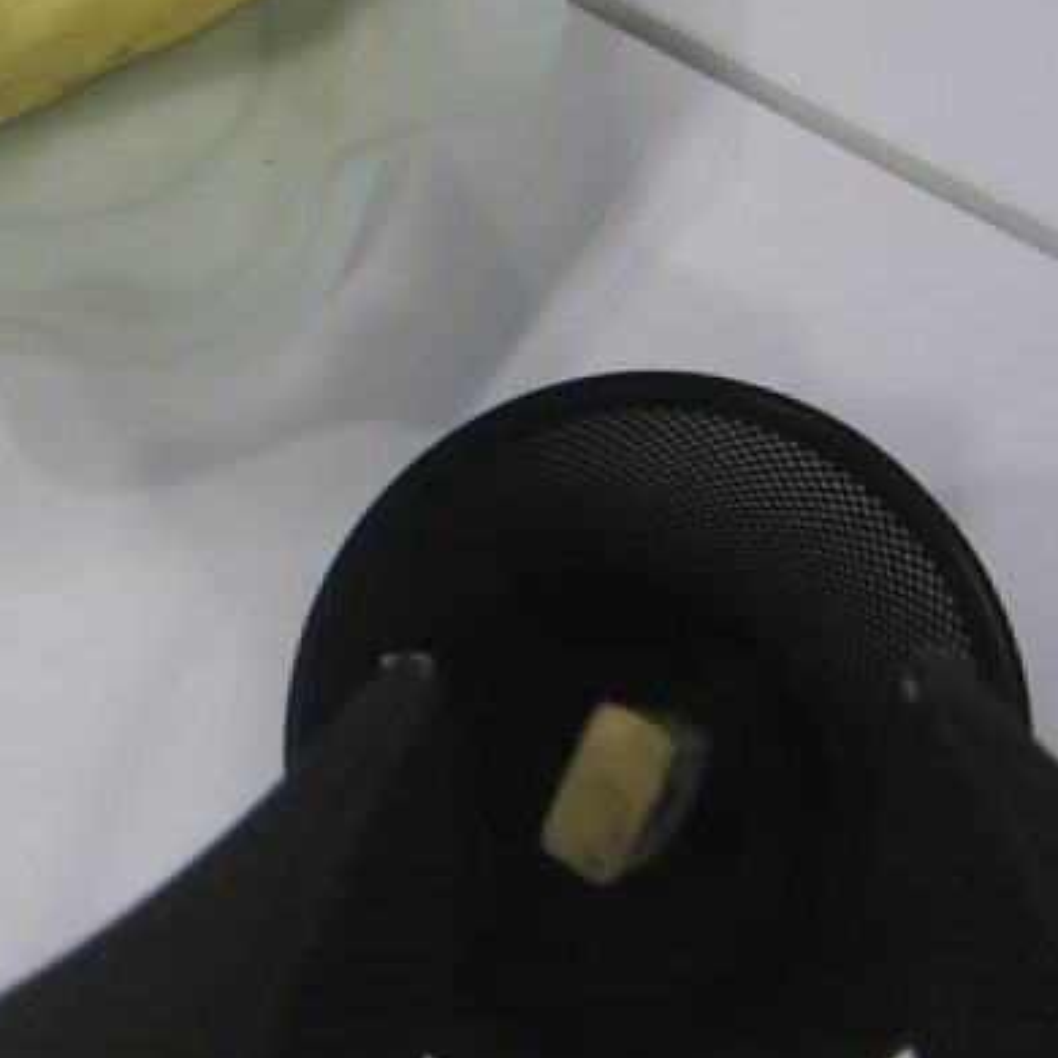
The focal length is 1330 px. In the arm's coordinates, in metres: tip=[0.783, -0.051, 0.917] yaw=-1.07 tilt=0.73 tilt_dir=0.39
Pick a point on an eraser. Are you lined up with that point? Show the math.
Eraser: at (611, 793)
Where the gripper would land, going straight down: (597, 747)
Error right in the image ≈ 0.003 m
Error up in the image ≈ -0.007 m
Image right, in the arm's axes = (cos(yaw), sin(yaw)) = (cos(-1.07), sin(-1.07)) = (0.480, -0.877)
Image up, in the arm's axes = (-sin(yaw), cos(yaw)) = (0.877, 0.480)
Move = error right · image right + error up · image up = 0.003 · (0.480, -0.877) + (-0.007) · (0.877, 0.480) = (-0.005, -0.006) m
New position = tip + move = (0.783, -0.051) + (-0.005, -0.006) = (0.778, -0.057) m
Length of the move = √((-0.005)² + (-0.006)²) = 0.008 m
Lined up (within 0.02 m)? 0.008 < 0.02, so yes
